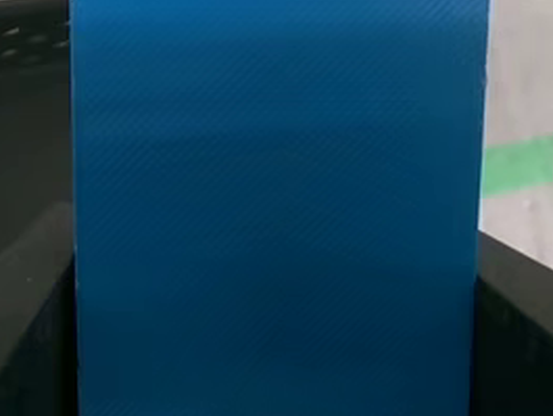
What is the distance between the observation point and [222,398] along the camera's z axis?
85mm

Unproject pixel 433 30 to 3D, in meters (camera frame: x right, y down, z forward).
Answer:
(0.015, -0.017, 0.079)

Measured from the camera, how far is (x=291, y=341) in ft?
0.276

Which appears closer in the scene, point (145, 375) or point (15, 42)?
point (145, 375)

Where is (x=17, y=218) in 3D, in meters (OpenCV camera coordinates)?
(-0.087, 0.004, 0.270)

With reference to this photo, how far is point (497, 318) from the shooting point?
0.081 metres

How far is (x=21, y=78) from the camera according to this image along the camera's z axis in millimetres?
272

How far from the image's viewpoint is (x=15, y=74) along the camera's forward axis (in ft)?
0.890

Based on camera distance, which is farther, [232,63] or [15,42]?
[15,42]

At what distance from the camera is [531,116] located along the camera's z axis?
356 millimetres

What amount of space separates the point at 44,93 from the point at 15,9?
0.192 feet

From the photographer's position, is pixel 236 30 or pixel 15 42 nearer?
pixel 236 30

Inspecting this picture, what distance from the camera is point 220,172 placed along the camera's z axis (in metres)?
0.079

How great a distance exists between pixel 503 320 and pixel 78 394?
42 millimetres

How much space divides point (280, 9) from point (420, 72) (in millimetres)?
15

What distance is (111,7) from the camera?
0.242 ft

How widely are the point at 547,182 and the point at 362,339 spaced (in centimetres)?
29.1

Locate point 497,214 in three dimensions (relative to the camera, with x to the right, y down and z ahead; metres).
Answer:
(0.088, 0.001, 0.346)

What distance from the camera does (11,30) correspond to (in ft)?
0.762

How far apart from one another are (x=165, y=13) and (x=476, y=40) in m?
0.030
